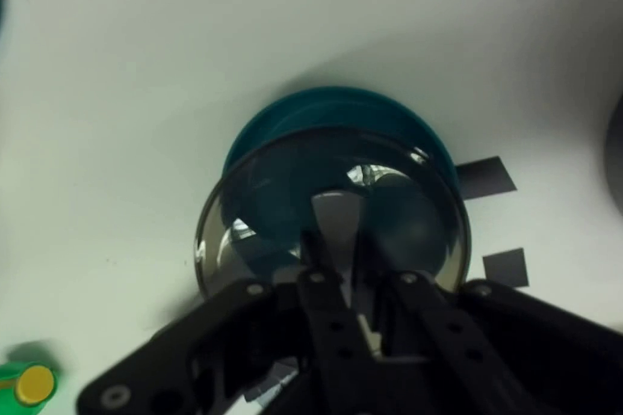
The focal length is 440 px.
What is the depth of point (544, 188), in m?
0.199
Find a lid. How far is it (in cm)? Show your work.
Position in the image: (333, 182)
Opposite edges: (202, 213), (463, 206)
Apparent span = √((463 − 202)² + (213 − 206)²) = 261 px
True span ≈ 10.0 cm
Distance = focal length × true span / apparent span = 440 × 10.0 / 261 = 16.9 cm
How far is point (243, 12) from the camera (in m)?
0.220
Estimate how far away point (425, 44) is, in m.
0.197
